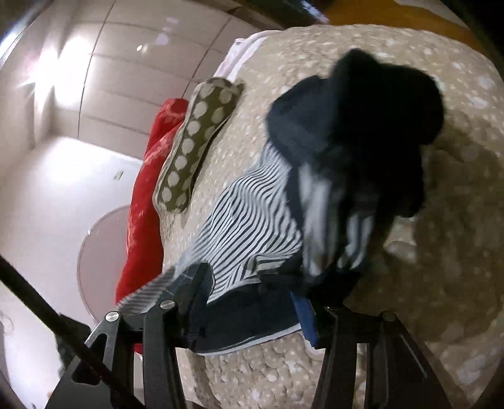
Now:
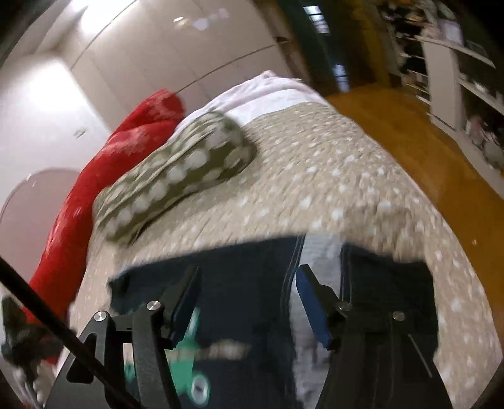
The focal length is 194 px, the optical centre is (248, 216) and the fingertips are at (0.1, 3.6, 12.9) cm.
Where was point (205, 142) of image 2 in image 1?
[200, 96]
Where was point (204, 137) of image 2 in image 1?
[198, 93]
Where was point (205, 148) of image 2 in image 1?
[202, 99]
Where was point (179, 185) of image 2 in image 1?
[199, 133]
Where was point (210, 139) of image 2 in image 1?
[202, 92]
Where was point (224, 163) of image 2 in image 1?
[220, 101]
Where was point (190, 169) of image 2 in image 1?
[200, 116]
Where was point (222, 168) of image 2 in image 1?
[221, 105]
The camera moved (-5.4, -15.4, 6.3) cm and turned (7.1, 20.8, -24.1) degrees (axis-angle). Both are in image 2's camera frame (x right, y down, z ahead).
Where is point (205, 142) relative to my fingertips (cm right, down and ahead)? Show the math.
Match in image 1: (200, 96)
Lens distortion: too large to triangulate
Depth by eye: about 29.5 cm
Right of the camera: about -7.0 cm
Down from the camera: about -12.2 cm
Offset = (right, down, depth) - fingertips = (-7.0, -12.2, 29.5) - (0.1, 3.6, 12.9) = (-7.1, -15.8, 16.6) cm
Would closing now pinch that exact spot? no
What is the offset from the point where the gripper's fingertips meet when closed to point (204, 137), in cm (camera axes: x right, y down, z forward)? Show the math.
Match in image 1: (198, 93)
Lens distortion: too large to triangulate
Depth by eye: about 29.5 cm
Right of the camera: about -7.1 cm
Down from the camera: about -13.2 cm
Offset = (right, down, depth) - fingertips = (-7.1, -13.2, 29.5) - (0.1, 3.6, 12.9) = (-7.2, -16.8, 16.6) cm
Would closing now pinch that exact spot? no
